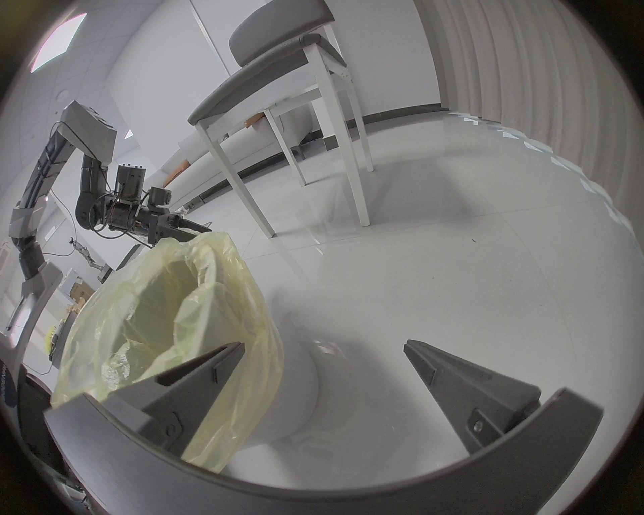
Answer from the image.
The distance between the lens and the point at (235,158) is 1.177 metres.
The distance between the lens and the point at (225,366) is 0.069 metres.
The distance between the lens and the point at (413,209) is 0.429 metres.
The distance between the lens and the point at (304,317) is 0.340 metres.
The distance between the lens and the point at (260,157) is 1.183 metres.
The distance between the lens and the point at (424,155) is 0.628 metres.
